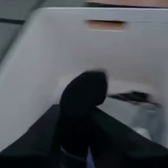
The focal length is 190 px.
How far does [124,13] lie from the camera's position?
37.4cm

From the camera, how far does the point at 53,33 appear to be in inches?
17.47

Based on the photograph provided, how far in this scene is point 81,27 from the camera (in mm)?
421

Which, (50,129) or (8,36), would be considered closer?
(50,129)

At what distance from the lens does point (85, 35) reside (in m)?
0.436

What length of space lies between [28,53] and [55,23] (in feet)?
0.326

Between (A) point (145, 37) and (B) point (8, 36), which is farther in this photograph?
(B) point (8, 36)

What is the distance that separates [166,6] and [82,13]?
0.417 meters

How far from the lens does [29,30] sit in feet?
1.250

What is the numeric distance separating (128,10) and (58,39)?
0.174 m

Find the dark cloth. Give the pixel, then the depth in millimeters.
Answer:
[81, 111], 97 millimeters

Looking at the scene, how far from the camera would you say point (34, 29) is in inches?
15.58

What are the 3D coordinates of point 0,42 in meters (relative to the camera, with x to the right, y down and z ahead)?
(-0.885, -0.438, 1.902)

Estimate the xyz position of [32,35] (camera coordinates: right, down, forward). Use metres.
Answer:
(-0.110, -0.103, 0.393)

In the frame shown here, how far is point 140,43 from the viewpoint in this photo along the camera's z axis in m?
0.419

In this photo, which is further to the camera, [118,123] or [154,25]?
[154,25]

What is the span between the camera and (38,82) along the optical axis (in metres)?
0.437

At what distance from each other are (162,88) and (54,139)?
44.1cm
